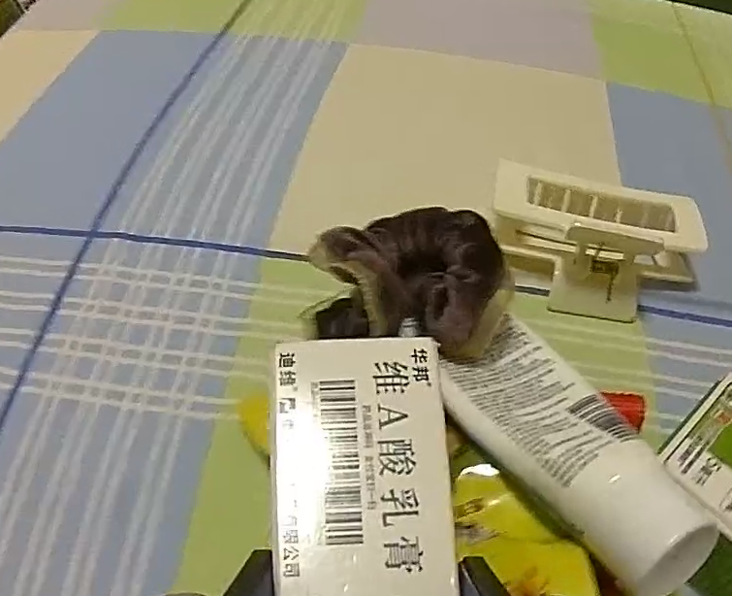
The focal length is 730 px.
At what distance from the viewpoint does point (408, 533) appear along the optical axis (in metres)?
0.138

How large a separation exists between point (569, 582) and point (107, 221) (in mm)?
217

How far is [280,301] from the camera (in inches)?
10.02

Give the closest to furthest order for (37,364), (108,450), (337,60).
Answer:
(108,450) < (37,364) < (337,60)

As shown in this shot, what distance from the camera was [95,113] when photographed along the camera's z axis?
13.00 inches

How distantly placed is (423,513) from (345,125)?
0.226 m

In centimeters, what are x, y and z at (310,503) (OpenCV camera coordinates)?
(-1.1, 4.1, 14.2)

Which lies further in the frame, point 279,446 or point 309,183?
point 309,183

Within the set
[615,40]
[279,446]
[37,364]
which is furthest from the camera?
[615,40]

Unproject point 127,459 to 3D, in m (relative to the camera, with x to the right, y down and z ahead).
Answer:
(-0.072, 0.047, 0.206)

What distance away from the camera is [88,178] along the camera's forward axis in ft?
0.973

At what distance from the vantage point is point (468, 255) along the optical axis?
0.215 m

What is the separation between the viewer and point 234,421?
0.219m

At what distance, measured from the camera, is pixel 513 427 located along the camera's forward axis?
0.186 meters

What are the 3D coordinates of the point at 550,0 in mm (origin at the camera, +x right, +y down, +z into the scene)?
(122, -204, 451)

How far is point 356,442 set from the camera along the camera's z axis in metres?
0.149

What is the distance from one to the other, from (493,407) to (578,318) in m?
0.079

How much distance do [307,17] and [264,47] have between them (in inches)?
1.74

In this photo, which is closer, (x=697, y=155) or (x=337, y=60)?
(x=697, y=155)

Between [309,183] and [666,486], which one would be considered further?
[309,183]

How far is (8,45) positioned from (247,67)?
0.515 feet

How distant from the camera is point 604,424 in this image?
178 millimetres

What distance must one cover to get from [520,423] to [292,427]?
0.225ft
